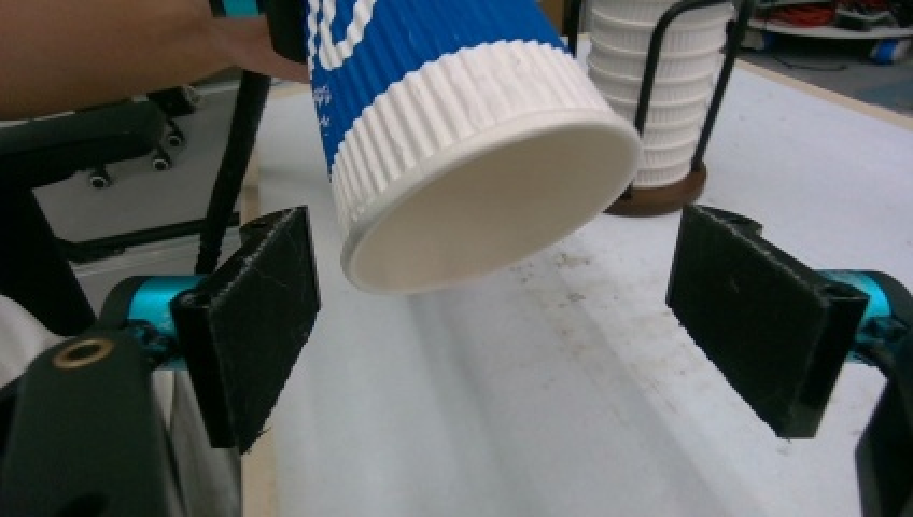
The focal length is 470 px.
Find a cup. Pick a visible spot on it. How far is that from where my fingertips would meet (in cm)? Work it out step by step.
Where the fingertips would meet: pixel (493, 284), depth ≈ 11.2 cm
Cup: pixel (483, 149), depth ≈ 7.8 cm
Ahead = object depth - fingertip depth = 7.8 - 11.2 = -3.4 cm
Right of the fingertips ≈ -0.4 cm
Down from the fingertips ≈ -2.4 cm
Straight-line distance = sqrt(ahead^2 + right^2 + down^2) = sqrt((-3.4)^2 + (-0.4)^2 + (-2.4)^2) = 4.2 cm
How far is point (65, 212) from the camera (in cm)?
155.9
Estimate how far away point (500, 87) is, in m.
0.082
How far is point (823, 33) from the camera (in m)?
2.142
